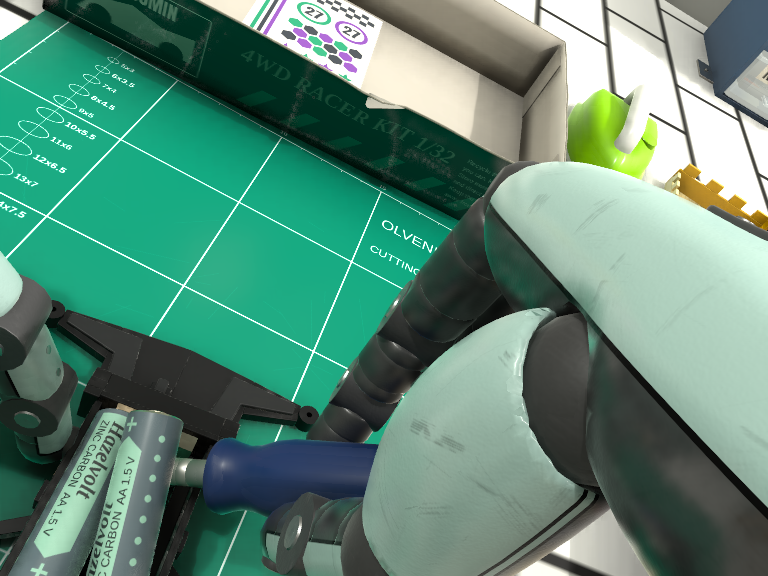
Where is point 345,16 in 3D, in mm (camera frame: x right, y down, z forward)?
(-22, -152, 410)

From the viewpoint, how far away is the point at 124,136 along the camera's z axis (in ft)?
0.924

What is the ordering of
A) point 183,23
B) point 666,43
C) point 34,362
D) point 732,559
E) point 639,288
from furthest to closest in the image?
1. point 666,43
2. point 183,23
3. point 34,362
4. point 639,288
5. point 732,559

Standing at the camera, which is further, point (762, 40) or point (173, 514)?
point (762, 40)

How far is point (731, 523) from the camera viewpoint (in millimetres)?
61

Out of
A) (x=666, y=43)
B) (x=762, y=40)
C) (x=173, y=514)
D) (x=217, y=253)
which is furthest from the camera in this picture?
(x=666, y=43)

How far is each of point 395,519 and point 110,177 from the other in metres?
0.205

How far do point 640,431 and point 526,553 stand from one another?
3.3 centimetres

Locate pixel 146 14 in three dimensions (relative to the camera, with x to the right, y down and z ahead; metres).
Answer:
(-0.096, -0.110, 0.295)

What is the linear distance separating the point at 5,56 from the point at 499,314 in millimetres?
229

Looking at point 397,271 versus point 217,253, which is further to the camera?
point 397,271

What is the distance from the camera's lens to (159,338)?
234mm

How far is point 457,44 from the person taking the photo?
1.417ft

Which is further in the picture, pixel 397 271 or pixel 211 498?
pixel 397 271

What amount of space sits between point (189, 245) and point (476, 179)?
0.129m

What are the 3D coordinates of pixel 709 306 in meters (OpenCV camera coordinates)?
(0.033, 0.002, 0.074)

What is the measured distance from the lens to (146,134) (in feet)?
0.943

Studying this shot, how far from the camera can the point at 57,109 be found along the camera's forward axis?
275 millimetres

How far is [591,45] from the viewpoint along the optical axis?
549 millimetres

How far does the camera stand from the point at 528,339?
9.2 centimetres

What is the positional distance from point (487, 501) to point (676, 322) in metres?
0.034

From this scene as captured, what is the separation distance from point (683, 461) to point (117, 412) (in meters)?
0.161

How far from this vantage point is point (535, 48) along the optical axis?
16.72 inches
